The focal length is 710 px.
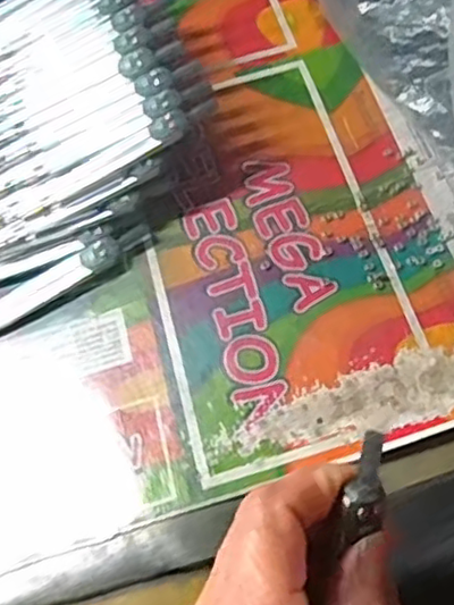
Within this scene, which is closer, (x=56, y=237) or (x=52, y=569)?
(x=52, y=569)

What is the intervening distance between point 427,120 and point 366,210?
0.054 meters

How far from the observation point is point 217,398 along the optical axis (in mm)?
304

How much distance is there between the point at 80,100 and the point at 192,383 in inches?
6.18

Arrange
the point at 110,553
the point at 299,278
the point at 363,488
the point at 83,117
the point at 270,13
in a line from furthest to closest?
the point at 270,13, the point at 83,117, the point at 299,278, the point at 110,553, the point at 363,488

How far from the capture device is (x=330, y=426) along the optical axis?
11.32 inches

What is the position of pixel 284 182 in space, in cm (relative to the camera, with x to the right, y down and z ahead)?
(3.0, -6.0, 35.7)

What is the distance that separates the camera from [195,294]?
1.096 ft

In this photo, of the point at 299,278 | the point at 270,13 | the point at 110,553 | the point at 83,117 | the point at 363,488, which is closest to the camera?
the point at 363,488

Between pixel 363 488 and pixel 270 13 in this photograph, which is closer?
pixel 363 488

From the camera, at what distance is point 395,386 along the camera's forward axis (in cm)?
29.1

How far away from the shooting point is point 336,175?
0.353 metres

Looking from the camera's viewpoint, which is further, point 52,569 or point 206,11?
point 206,11

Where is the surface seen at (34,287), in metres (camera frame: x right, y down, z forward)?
(-0.088, -0.006, 0.346)

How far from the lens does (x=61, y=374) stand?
12.87 inches

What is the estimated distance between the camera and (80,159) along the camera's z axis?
35.3 cm

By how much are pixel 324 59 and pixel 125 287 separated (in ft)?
0.561

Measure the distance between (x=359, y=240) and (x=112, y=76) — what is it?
14.7cm

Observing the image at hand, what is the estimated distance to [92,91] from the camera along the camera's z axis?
36.6cm

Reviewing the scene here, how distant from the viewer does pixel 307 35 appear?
1.329 feet

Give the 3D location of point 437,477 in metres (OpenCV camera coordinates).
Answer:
(0.083, 0.069, 0.270)

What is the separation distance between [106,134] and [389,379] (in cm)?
17.9

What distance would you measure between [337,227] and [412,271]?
4.4 centimetres
